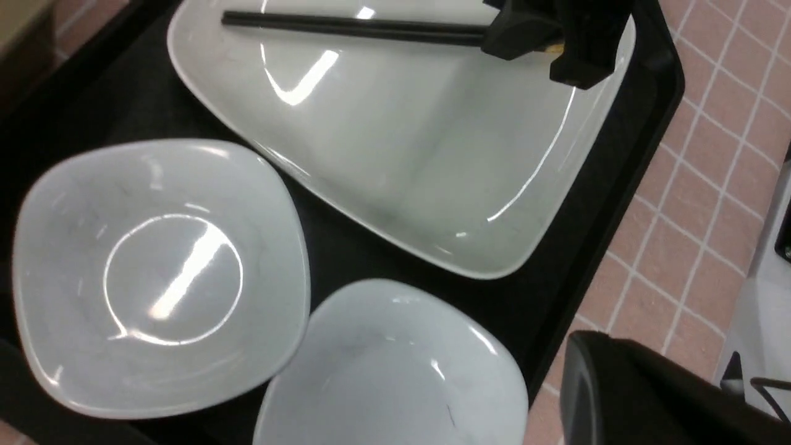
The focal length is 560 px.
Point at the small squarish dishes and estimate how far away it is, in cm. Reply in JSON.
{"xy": [160, 279], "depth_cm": 28.0}
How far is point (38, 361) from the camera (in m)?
0.237
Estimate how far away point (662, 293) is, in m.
0.372
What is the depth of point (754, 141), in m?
0.428
